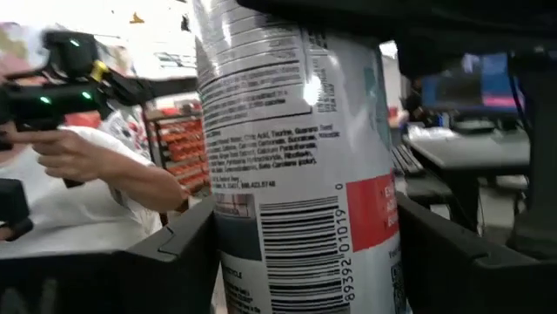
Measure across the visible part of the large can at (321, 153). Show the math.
True span ≈ 5.1 cm
Endpoints: (208, 166), (388, 146)
Span in the image = √((388 − 208)² + (166 − 146)²) = 181 px
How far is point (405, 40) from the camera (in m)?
0.085
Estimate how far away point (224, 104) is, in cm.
7.5
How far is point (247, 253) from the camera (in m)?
0.074
